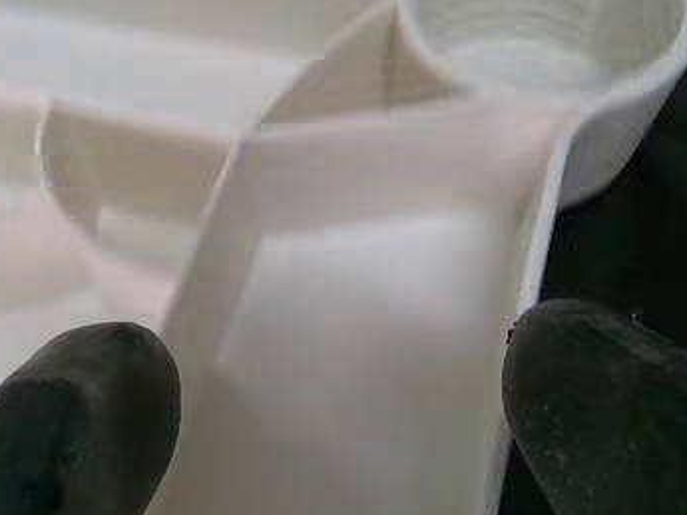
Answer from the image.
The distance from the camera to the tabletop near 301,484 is 13.6 centimeters.
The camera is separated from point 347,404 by 14.7 centimeters.
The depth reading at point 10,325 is 15.6 centimeters.
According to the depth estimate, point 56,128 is 16.8 centimeters from the camera.
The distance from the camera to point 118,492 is 7.5 centimeters.
